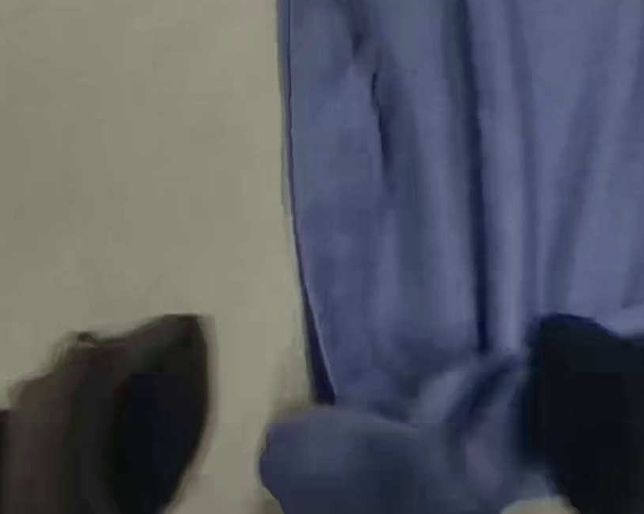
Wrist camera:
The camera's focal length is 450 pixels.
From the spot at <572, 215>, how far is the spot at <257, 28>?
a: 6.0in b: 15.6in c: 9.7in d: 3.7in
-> a
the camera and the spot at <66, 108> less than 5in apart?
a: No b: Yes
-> a
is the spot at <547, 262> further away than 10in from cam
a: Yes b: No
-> b
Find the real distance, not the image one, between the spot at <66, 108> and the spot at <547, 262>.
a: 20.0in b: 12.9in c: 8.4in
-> c
